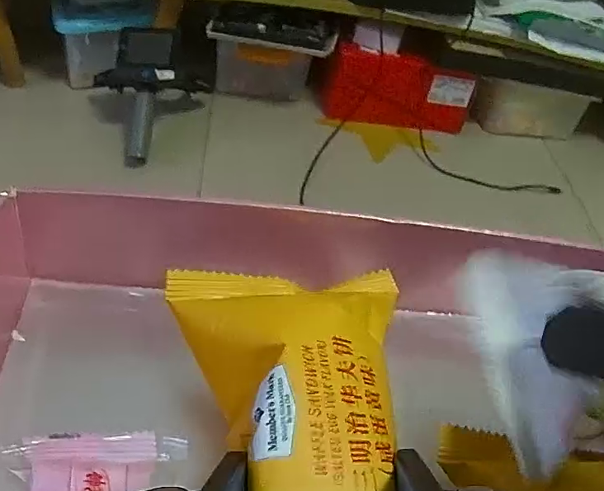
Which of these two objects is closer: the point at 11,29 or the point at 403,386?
the point at 403,386

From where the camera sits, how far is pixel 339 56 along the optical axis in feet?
2.920

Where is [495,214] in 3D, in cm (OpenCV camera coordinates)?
(27.7, -4.7, 85.6)

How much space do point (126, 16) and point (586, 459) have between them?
0.857m

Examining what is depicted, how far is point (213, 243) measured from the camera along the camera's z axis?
0.216 m

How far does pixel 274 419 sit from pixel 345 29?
0.850 meters

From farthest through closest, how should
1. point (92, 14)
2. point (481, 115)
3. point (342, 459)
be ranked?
point (481, 115) > point (92, 14) > point (342, 459)

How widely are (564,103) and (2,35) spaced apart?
931mm

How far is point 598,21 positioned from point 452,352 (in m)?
0.830

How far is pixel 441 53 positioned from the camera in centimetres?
88.3

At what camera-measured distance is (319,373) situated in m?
0.146

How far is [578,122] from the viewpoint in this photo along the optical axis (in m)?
1.032

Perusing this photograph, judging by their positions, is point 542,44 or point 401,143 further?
point 401,143

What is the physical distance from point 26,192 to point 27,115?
29.57 inches

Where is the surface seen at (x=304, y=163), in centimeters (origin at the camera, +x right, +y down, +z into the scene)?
(0.4, -11.5, 86.3)

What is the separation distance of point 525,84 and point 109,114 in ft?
2.161

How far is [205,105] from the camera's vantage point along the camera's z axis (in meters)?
0.934

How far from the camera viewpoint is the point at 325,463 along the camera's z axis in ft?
0.421

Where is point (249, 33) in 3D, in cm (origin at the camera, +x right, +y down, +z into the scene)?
(-7.7, -30.9, 85.8)

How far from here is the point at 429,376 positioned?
0.725 ft

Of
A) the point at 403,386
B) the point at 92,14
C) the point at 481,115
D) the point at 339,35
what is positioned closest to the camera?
the point at 403,386

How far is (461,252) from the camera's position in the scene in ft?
0.731
